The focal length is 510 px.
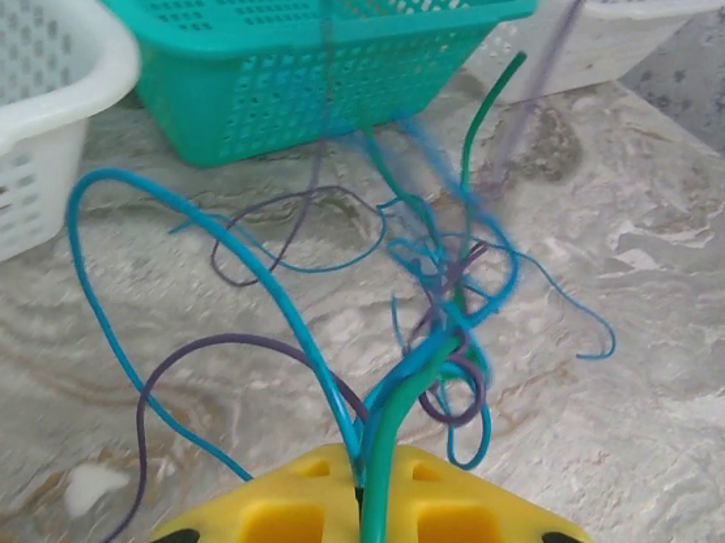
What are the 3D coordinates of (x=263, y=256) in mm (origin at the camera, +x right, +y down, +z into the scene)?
(-54, -8, 281)

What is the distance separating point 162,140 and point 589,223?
0.300 meters

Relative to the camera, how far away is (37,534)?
0.180 metres

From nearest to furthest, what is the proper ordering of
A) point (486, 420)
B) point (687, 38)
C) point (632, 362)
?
point (486, 420) < point (632, 362) < point (687, 38)

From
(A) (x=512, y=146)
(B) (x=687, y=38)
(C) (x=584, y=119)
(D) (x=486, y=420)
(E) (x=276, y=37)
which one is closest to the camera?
(E) (x=276, y=37)

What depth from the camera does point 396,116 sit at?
0.375m

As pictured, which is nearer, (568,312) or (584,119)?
(568,312)

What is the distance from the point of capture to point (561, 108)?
1.531 ft

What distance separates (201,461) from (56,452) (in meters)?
0.055

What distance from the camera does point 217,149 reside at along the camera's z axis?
29.1cm

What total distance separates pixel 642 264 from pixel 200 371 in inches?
12.17

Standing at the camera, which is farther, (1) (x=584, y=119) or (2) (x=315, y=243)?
(1) (x=584, y=119)

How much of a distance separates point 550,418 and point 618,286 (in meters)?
0.126

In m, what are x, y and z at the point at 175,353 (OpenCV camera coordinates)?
(-0.085, 0.037, 0.232)

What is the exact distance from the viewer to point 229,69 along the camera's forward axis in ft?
0.750

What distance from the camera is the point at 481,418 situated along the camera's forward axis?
0.251 metres

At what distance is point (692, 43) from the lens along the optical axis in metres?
0.538

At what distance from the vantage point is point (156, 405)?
8.58 inches

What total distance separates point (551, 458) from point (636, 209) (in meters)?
0.241

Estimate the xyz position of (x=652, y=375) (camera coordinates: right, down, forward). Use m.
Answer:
(0.175, 0.063, 0.305)

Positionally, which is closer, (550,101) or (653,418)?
(653,418)

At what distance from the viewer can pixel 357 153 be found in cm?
35.4

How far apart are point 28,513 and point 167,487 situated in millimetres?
48
